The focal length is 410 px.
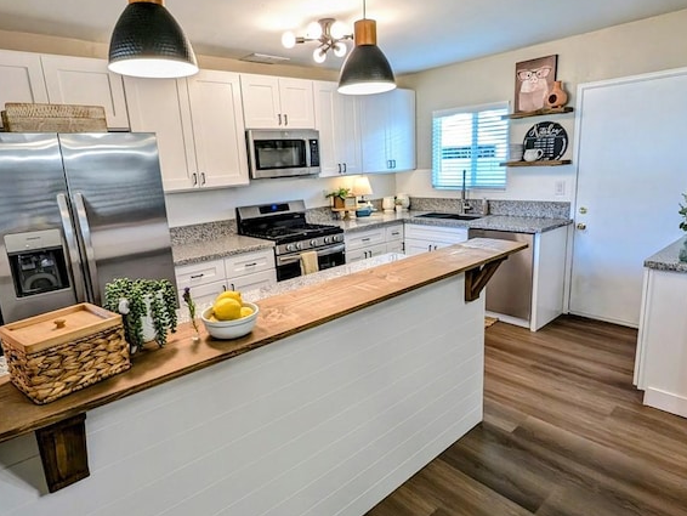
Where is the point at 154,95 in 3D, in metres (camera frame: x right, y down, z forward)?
(-1.38, -1.19, 2.97)

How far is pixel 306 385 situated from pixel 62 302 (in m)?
1.70

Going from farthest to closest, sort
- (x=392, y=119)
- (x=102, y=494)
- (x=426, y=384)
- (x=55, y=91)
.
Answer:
(x=392, y=119) > (x=55, y=91) > (x=426, y=384) > (x=102, y=494)

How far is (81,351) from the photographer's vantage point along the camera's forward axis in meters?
0.97

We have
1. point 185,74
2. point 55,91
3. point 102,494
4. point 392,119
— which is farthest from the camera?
point 392,119

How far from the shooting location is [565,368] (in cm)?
314

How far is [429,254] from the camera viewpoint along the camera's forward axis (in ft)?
7.53

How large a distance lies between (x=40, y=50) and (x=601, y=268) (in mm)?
4771

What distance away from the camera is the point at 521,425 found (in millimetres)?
2508

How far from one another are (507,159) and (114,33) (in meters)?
3.77

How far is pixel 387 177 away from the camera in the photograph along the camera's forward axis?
17.2ft

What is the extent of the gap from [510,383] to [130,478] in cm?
255

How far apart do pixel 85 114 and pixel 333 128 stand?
229cm

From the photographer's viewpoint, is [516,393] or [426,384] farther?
[516,393]

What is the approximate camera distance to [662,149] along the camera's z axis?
336 centimetres

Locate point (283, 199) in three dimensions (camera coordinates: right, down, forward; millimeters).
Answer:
(-619, -597, 4217)

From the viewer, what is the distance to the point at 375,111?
14.7 feet

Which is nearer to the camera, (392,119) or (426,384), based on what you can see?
(426,384)

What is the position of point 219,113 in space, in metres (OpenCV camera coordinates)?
(-1.01, -1.17, 3.32)

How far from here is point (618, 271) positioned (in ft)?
12.2

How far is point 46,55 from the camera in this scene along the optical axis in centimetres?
251

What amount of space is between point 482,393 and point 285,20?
9.02ft
